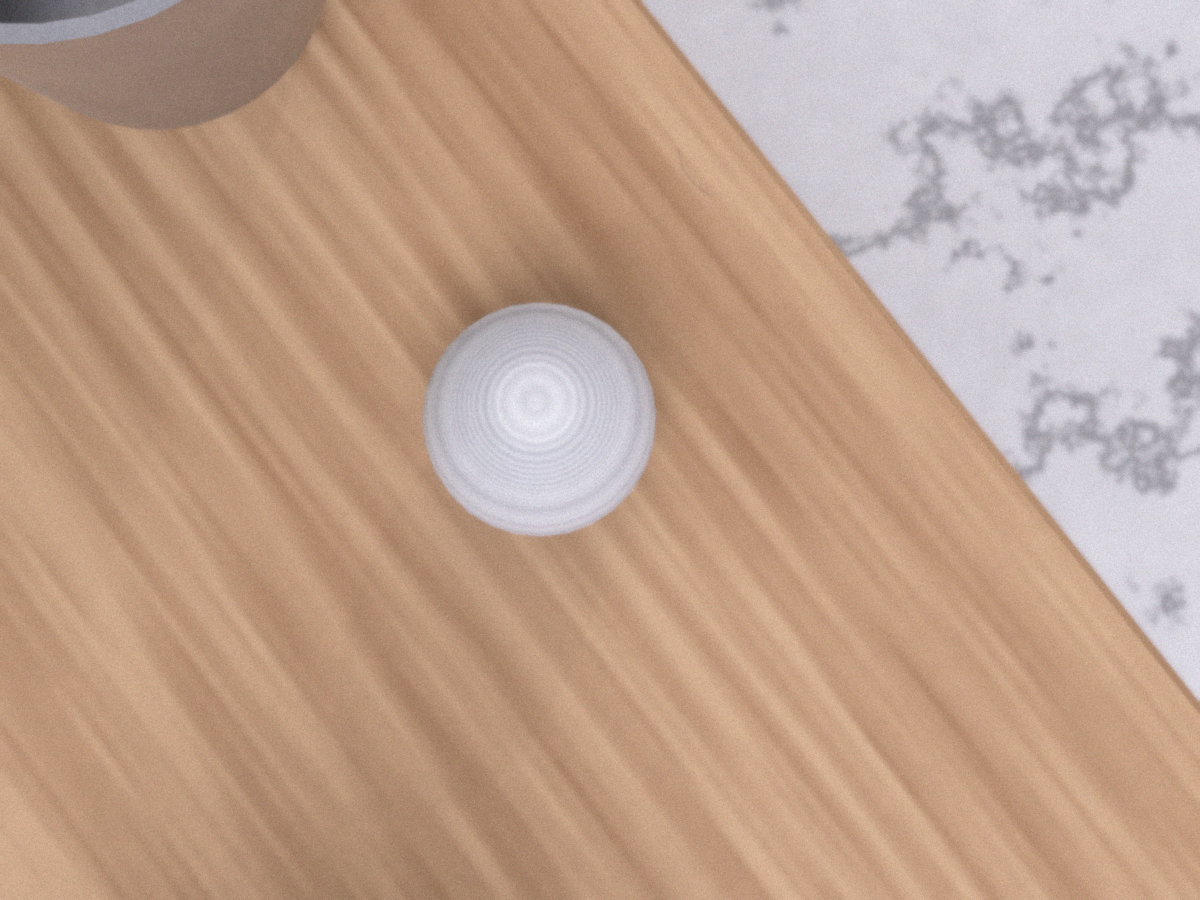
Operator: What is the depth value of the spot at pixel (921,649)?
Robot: The distance between the lens and the spot at pixel (921,649) is 36.3 cm.
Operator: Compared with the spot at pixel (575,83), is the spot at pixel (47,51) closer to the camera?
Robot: Yes.
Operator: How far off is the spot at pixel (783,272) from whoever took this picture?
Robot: The distance from the camera to the spot at pixel (783,272) is 37.2 cm.
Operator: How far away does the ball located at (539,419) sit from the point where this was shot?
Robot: The distance between the lens and the ball located at (539,419) is 32.8 cm.
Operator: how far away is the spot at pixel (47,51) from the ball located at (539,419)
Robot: As the crow flies, the ball located at (539,419) to the spot at pixel (47,51) is 9.4 cm.
